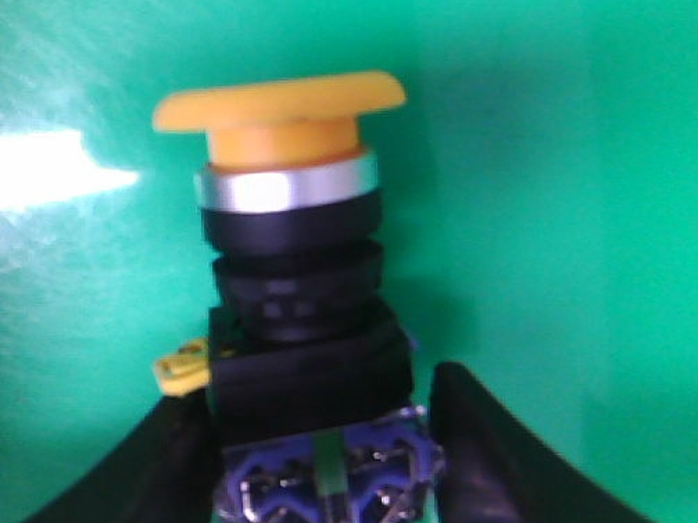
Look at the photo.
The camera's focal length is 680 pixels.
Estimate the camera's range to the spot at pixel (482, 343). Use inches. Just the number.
5.7
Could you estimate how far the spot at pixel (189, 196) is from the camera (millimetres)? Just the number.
125
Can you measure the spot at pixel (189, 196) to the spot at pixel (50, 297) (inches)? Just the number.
1.2
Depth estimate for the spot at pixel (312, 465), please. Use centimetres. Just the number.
10.4
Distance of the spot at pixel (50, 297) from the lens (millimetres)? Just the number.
122
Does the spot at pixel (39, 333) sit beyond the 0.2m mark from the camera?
No
